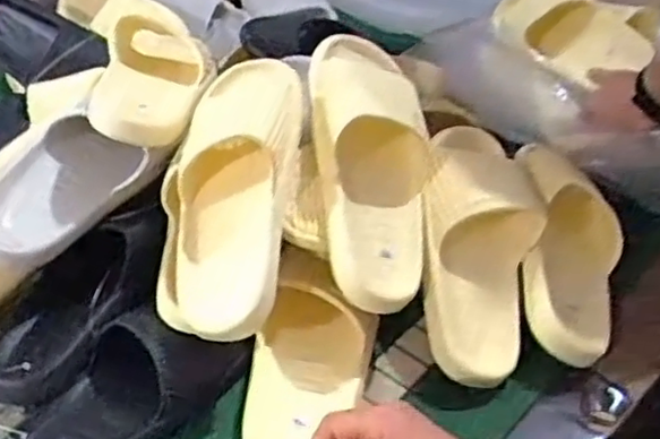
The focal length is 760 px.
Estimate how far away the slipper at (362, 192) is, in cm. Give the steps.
Opposite edges: (364, 38), (381, 313)
Physical span across the line of sight ≈ 23.5 cm
Span in pixels = √((381 - 364)² + (313 - 38)²) = 276 px
Distance from the camera = focal length · physical span / span in pixels = 760 · 23.5 / 276 = 64.7 cm
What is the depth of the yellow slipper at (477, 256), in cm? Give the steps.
Opposite edges: (484, 131), (484, 388)
Physical span across the line of sight ≈ 22.6 cm
Span in pixels = 388 - 131 = 257 px
Distance from the camera = focal length · physical span / span in pixels = 760 · 22.6 / 257 = 66.8 cm
